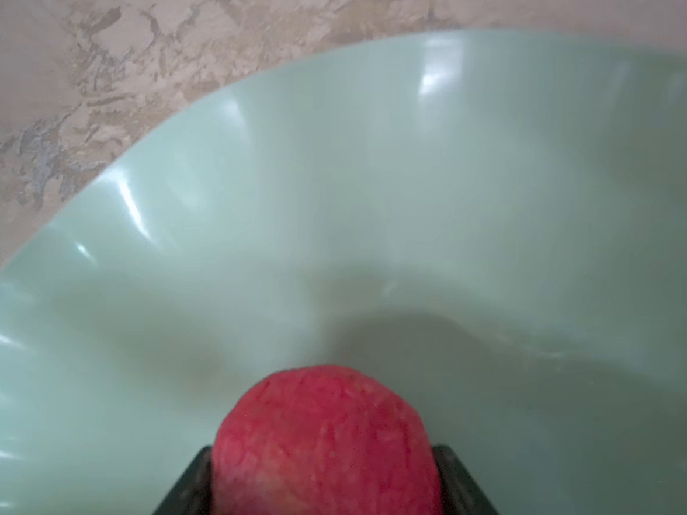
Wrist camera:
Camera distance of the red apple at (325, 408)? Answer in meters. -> It's about 0.082 m away.
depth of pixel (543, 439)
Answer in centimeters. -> That's 11.0 cm.
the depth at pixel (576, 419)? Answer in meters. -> Around 0.107 m.
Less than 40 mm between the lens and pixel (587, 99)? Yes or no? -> No
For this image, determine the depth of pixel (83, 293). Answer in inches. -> 3.8 in or so.
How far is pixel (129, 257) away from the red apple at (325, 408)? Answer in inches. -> ~2.4 in
